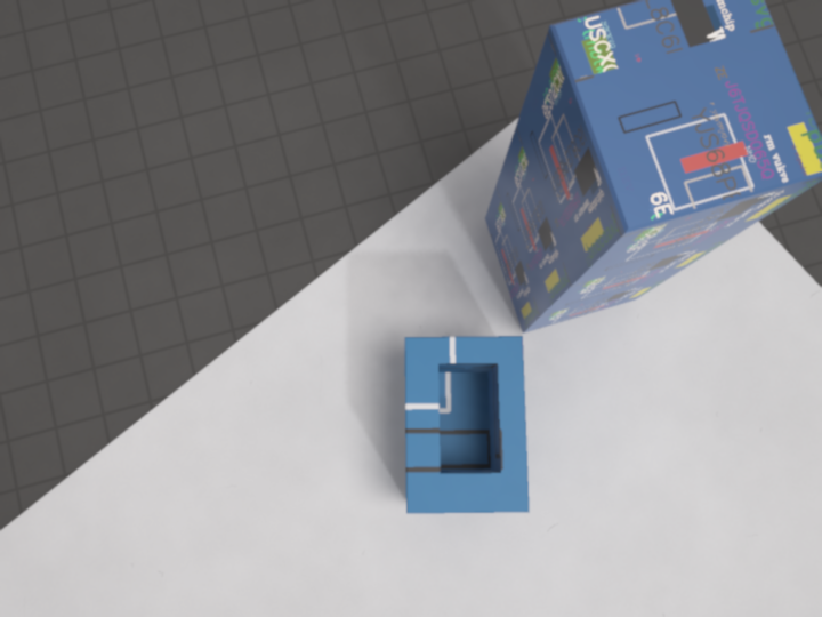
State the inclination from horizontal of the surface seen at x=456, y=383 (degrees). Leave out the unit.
0
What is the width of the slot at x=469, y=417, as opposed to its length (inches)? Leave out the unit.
0.8
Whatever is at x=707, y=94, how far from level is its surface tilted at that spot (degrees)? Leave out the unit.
0
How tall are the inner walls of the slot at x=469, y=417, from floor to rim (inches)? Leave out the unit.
1.3
